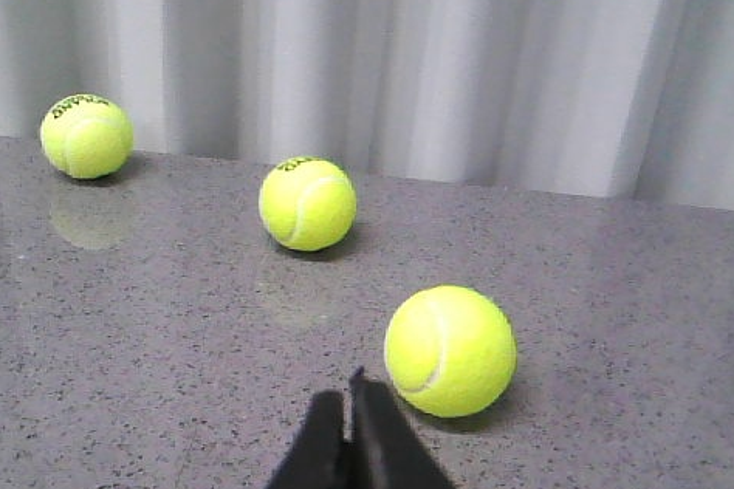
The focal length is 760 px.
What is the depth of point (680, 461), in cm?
38.7
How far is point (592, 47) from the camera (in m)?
0.636
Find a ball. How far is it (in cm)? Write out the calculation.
Pixel: (448, 338)
Edges: (434, 287), (466, 415)
Size in pixels = √((466 - 434)² + (415 - 287)²) = 132 px
Real size ≈ 6.5 cm
Distance = focal length × real size / size in pixels = 760 × 6.5 / 132 = 37.4 cm
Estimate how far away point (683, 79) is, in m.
0.656
